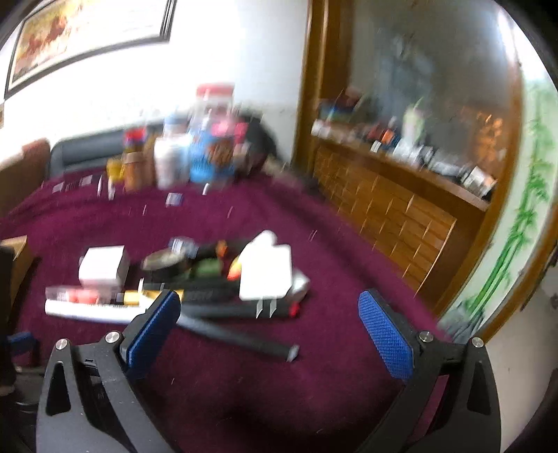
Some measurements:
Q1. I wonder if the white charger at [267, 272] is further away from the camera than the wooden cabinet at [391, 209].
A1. no

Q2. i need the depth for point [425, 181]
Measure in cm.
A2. 61.4 centimetres

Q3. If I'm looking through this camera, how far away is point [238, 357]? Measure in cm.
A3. 15.7 centimetres

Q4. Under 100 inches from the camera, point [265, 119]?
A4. yes

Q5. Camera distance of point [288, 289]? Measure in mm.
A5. 183 millimetres

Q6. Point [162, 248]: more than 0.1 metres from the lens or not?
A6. yes

